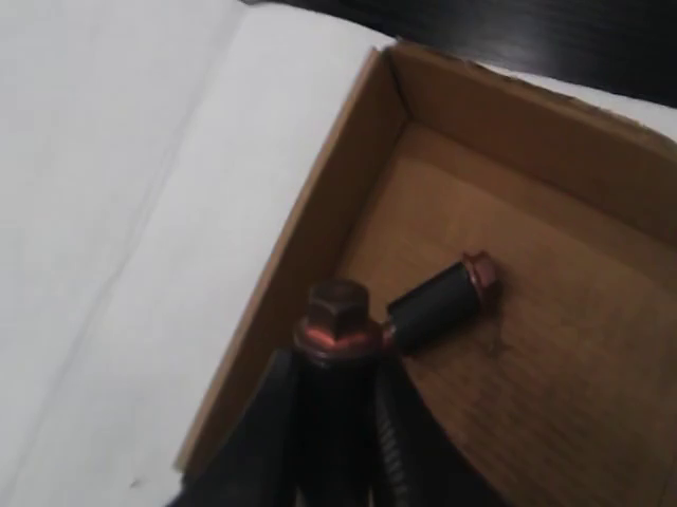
<question>How far off is the sleeved bolt at (336, 322) from whoever took this picture? I need it in centimetres.</question>
<answer>11.0 centimetres</answer>
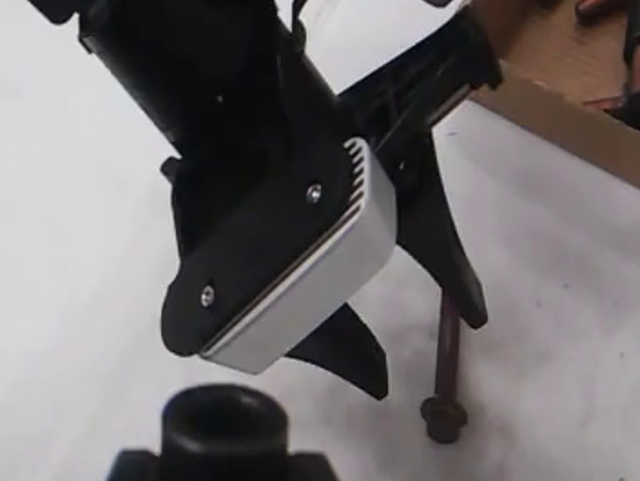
<question>How far off is the spot at pixel (220, 19) from whoever took this picture? I need it in centimetres.</question>
<answer>26.2 centimetres</answer>
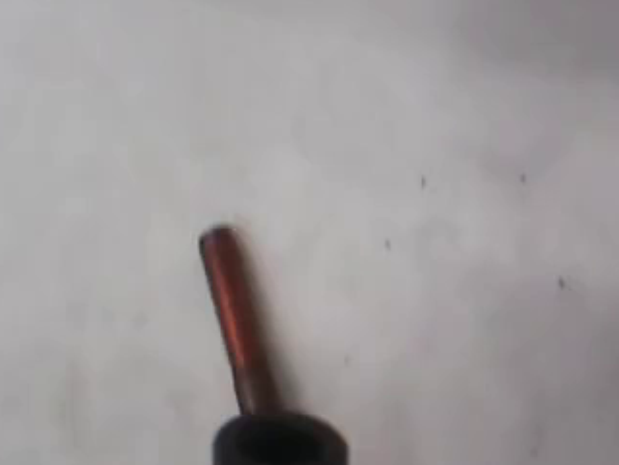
<question>How far off is the bolt at (235, 320) from whoever took this picture? I need it in centimetres.</question>
<answer>23.0 centimetres</answer>
